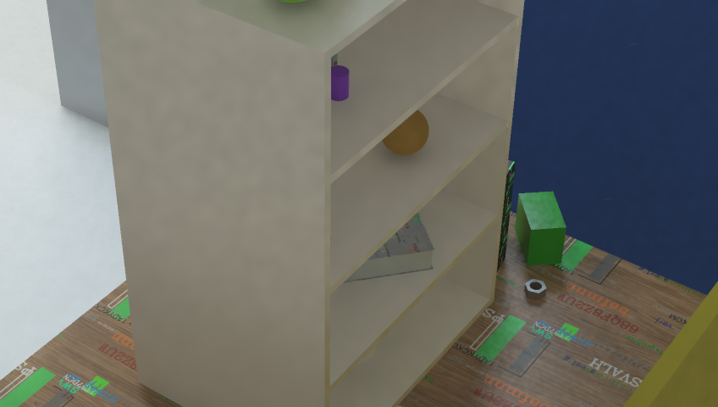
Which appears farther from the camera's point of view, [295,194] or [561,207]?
[561,207]

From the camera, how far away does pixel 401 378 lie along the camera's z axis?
176.5 cm

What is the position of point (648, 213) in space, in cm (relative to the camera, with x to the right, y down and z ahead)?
(48.6, 1.6, 236.8)

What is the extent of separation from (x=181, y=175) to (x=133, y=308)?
260 millimetres

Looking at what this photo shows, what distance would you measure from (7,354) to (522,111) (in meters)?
1.184

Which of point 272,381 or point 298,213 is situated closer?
point 298,213

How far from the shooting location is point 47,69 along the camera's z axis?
3.677 m

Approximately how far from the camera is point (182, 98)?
1.424 meters

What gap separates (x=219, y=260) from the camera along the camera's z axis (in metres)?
1.531

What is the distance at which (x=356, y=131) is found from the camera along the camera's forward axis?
4.683 feet

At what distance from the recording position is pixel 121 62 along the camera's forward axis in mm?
1451

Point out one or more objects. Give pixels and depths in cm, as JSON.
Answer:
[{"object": "block", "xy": [540, 228], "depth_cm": 191.3}, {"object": "cylinder", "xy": [339, 83], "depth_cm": 145.5}]

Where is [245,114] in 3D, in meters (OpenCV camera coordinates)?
(-0.111, -0.087, 1.379)

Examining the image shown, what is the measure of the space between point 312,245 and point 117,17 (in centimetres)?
30.1

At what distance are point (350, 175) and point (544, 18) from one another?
789mm

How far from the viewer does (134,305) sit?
1.680m

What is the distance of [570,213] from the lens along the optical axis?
2471 millimetres

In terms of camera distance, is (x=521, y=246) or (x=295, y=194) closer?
(x=295, y=194)
